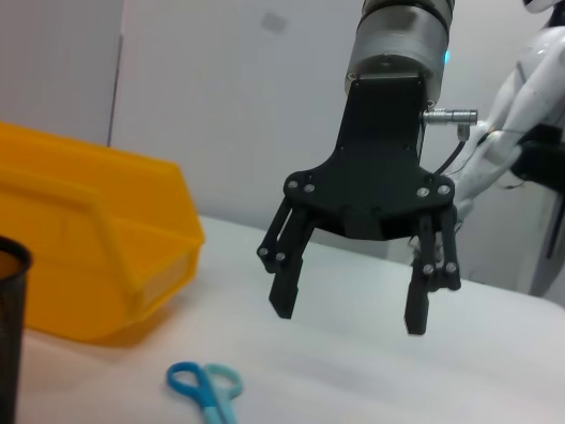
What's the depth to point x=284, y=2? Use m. 0.826 m
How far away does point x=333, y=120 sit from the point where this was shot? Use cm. 84.6 cm
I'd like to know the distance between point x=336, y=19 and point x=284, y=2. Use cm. 7.0 cm
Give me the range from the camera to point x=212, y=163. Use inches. 34.7 in
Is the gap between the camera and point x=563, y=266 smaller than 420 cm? Yes
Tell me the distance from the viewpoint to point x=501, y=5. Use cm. 230.5 cm
